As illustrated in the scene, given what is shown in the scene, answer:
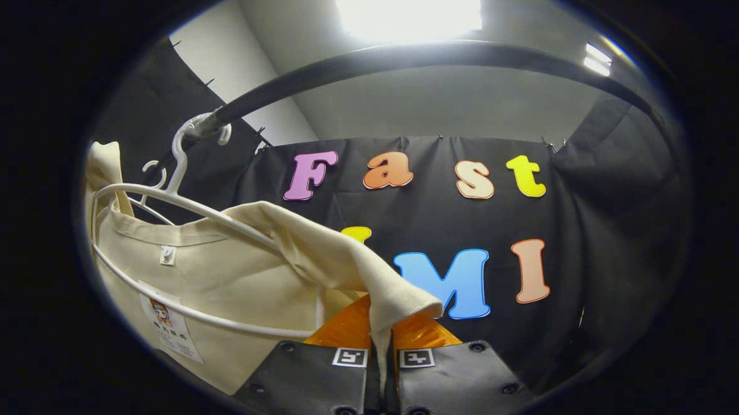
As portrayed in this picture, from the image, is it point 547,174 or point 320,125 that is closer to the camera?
point 547,174

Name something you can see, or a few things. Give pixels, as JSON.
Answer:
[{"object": "rail", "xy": [420, 59]}, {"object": "hanger", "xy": [194, 204]}]

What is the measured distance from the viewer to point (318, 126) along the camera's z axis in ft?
7.594

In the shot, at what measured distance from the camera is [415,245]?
0.702 meters

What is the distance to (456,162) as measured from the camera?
0.856m

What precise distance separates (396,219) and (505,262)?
1.508 feet

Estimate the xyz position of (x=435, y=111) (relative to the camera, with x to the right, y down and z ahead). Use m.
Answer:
(0.704, -1.198, 1.888)

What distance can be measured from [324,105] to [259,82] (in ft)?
2.733

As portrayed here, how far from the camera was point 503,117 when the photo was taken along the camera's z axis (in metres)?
1.675

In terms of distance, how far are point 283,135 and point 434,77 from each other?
1.666 m

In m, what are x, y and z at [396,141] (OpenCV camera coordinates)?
(0.144, -0.403, 1.024)

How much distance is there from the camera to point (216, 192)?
0.882 meters

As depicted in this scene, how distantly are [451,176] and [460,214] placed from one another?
212 mm

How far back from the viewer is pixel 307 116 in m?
2.164

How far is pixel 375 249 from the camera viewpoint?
73.0 cm

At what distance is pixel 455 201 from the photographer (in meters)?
0.752

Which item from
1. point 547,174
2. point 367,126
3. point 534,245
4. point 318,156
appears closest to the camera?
point 534,245

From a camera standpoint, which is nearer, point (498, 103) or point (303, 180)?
point (303, 180)
